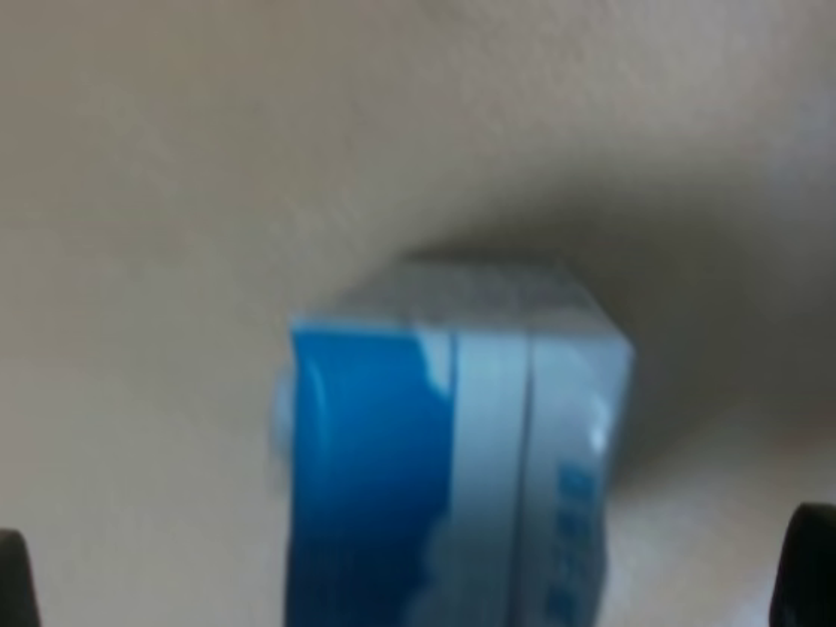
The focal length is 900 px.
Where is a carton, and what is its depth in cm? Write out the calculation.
Position in the image: (448, 508)
Endpoints: (291, 489), (603, 489)
Apparent size = 603 − 291 = 312 px
Actual size ≈ 3.8 cm
Distance = focal length × actual size ÷ apparent size = 900 × 3.8 ÷ 312 = 11.0 cm
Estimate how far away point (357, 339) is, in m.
0.105
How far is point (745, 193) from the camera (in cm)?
19.9
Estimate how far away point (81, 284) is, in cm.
21.5
